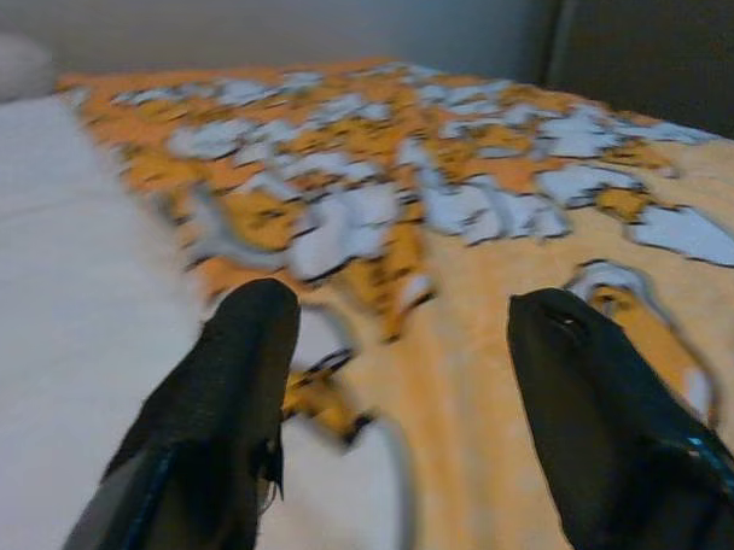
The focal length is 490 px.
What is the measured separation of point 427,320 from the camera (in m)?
0.348

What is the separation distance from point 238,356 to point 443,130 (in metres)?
0.778

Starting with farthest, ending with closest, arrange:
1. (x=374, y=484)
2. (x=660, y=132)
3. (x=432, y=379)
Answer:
(x=660, y=132), (x=432, y=379), (x=374, y=484)

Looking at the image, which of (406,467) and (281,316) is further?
(406,467)

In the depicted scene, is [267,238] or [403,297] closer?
[403,297]

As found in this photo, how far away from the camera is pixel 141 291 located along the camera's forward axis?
0.426 metres

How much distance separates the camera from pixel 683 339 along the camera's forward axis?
1.170ft

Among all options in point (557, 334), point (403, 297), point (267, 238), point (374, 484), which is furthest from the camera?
point (267, 238)

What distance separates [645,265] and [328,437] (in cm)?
33.6

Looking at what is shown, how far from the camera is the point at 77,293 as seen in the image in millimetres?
421

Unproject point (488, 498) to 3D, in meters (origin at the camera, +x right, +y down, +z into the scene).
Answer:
(0.064, 0.119, 0.259)

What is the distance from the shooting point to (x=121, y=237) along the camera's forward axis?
0.507m

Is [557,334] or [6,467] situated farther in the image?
[6,467]

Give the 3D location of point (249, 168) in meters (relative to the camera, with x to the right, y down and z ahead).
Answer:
(-0.149, -0.135, 0.618)

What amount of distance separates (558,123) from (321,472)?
779 millimetres

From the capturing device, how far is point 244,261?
0.425m

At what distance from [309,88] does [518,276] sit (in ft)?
2.526

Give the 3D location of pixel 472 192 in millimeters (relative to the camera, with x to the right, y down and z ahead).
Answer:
(119, -94, 555)

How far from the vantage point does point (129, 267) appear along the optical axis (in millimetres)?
459

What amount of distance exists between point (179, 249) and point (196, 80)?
0.714 m

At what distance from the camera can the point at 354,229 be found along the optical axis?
465 mm

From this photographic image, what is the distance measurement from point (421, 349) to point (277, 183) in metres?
0.320

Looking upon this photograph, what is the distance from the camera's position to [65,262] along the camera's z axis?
0.462m
